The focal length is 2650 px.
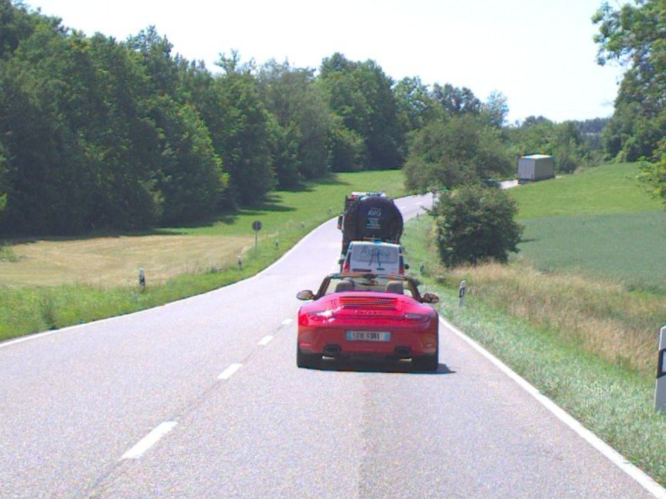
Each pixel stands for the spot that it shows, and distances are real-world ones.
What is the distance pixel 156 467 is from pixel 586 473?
3.06 metres

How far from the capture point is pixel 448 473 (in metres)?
18.2

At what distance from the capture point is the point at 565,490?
17.3 m

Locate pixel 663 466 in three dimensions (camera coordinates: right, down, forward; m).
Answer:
(2.41, 1.57, 19.29)

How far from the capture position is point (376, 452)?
20193 mm

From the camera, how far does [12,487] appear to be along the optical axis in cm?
1682

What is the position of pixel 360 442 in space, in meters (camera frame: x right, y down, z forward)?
(0.22, 1.53, 21.11)

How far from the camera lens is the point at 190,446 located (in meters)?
20.3

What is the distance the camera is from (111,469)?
18.3 m

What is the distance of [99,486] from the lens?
17.0 meters

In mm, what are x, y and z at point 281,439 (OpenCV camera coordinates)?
(-415, 1523, 21431)

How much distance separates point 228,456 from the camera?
64.1 feet

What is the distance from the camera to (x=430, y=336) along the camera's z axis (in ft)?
108
